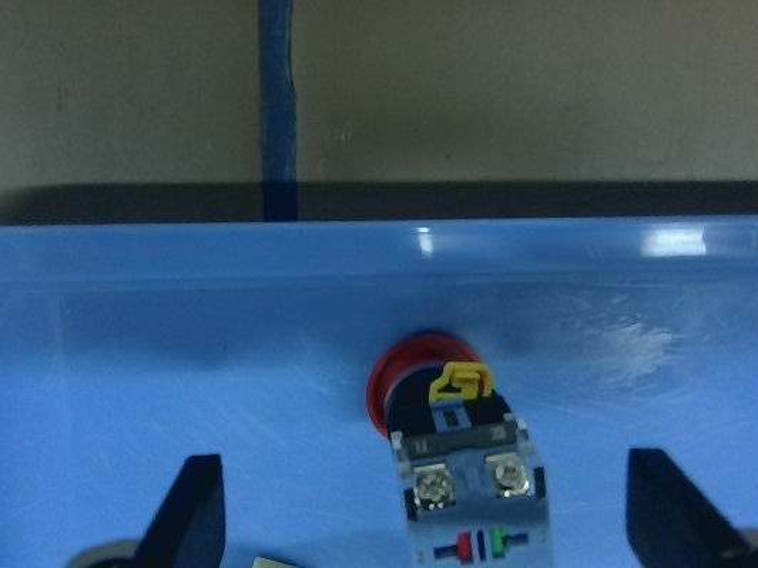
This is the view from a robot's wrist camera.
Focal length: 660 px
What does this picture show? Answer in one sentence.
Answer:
A close view of an electrical part with screw terminals and a round red end, lying in a blue tray with dark gripper fingers on either side.
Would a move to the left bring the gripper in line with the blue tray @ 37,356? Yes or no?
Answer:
yes
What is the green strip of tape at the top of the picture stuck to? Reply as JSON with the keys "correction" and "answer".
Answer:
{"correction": "The strip at the top is blue, not green.", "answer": "It runs along the greyish-brown surface beyond the tray."}
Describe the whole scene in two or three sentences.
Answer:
The camera looks down into a shiny blue plastic container, whose straight edge crosses the picture with a greyish-brown surface beyond it. Near the bottom, between two dark gripper fingers, is an electrical component with metal screws, a yellow tab and a round red end. A small part of another pale object shows at the bottom edge.
